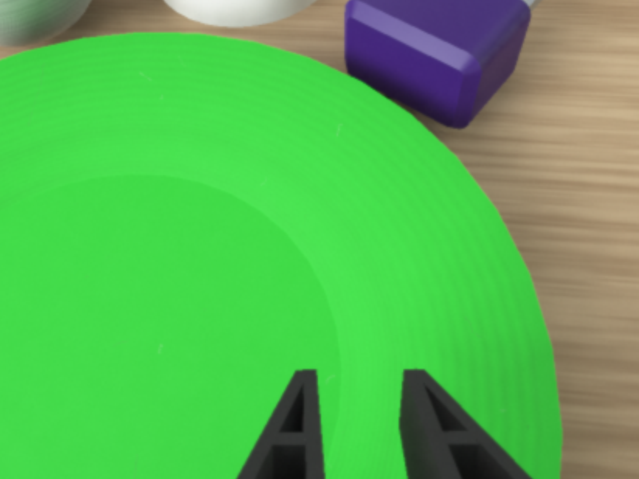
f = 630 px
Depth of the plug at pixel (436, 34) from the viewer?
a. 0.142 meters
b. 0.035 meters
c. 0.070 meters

a. 0.142 meters

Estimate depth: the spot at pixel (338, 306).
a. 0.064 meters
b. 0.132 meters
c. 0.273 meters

b. 0.132 meters

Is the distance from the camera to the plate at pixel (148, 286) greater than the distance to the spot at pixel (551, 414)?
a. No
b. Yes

b. Yes

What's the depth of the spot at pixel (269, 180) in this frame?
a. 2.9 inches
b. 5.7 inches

b. 5.7 inches

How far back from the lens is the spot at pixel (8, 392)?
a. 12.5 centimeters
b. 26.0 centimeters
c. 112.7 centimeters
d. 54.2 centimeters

a. 12.5 centimeters

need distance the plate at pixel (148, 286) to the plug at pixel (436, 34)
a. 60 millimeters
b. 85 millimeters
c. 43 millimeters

b. 85 millimeters

